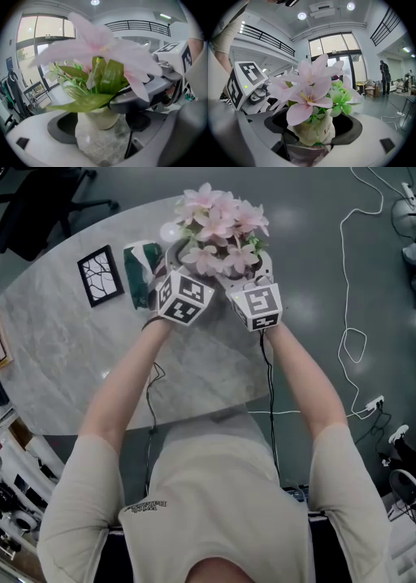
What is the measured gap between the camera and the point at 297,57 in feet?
10.74

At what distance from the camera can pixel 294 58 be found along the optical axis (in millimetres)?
3022

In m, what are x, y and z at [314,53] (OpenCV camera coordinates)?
(0.181, -2.083, 3.085)

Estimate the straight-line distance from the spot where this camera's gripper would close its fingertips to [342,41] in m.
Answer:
4.18

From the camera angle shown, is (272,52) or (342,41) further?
(342,41)

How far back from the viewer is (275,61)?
2306mm

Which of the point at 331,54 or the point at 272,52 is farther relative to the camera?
the point at 331,54

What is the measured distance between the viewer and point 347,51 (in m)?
2.34

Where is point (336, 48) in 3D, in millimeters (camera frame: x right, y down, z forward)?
(1564, -2202, 2584)

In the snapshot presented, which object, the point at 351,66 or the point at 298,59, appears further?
the point at 298,59

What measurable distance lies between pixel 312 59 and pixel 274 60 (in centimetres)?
232.9

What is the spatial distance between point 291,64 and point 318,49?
6.762 ft

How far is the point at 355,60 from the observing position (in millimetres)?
2204

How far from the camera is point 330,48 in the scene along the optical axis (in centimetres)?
271.9

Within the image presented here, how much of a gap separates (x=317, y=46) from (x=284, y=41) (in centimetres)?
229.0

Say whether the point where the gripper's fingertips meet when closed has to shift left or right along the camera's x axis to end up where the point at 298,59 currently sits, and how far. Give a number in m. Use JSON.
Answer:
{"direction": "left", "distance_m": 0.999}

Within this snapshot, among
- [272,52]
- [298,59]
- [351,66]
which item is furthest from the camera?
[298,59]

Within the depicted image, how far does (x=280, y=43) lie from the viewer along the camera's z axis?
6.909 ft

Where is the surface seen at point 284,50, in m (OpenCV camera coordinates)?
(-1.656, -1.985, 2.432)

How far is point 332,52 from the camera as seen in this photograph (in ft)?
8.77

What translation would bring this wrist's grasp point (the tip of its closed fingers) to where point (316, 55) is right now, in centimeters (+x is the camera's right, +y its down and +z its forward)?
(29.3, -193.2, 294.3)

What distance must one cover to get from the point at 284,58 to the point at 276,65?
1.28 metres

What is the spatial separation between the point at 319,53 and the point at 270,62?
10.581 feet

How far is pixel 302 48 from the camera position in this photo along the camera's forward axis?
311.5 centimetres

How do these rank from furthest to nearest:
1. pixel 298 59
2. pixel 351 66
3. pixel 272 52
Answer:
pixel 298 59 → pixel 351 66 → pixel 272 52

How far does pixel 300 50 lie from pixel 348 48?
10.637ft
